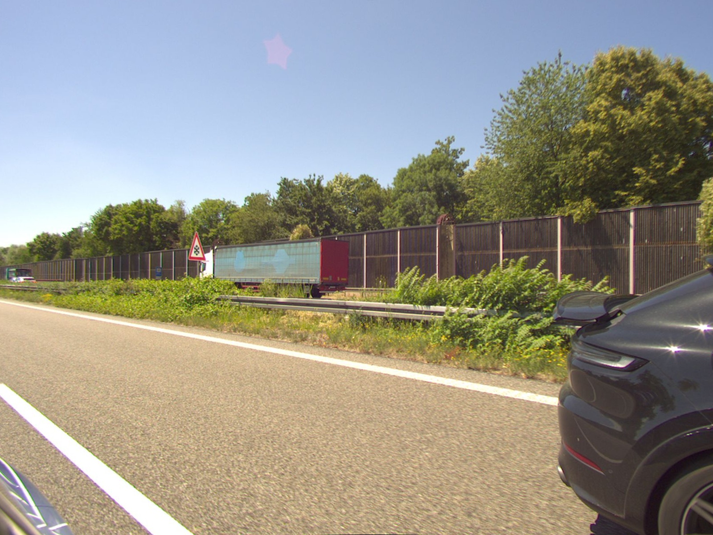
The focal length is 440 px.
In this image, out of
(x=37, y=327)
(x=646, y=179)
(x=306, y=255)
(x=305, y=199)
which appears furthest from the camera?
(x=305, y=199)

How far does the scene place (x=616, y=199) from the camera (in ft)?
80.5

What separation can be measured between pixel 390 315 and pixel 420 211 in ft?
145

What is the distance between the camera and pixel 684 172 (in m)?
24.0

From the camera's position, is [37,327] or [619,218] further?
[619,218]

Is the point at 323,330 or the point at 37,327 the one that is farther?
the point at 37,327

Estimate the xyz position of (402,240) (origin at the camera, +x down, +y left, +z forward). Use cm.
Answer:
(-207, -358, 3452)

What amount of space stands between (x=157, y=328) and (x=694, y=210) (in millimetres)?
24568

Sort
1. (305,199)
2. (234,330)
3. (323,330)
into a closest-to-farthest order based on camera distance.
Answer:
(323,330)
(234,330)
(305,199)

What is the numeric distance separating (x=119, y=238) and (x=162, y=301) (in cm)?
6784

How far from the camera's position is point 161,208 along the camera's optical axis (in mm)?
72269

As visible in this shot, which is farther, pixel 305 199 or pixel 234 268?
pixel 305 199

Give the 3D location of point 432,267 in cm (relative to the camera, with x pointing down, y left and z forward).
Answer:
(3, -552, 3219)

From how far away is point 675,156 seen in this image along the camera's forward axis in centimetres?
2279

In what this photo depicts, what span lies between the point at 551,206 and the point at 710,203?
43.8 feet

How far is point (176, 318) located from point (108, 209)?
75699 mm

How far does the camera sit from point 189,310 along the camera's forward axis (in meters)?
14.7

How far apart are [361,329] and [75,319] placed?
1143 cm

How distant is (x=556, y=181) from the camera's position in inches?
1172

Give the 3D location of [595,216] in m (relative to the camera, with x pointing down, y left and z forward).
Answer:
(-2.84, -13.77, 25.08)

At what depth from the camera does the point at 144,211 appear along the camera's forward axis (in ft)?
233

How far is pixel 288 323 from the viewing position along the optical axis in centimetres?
1187

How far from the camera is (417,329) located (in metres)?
9.23
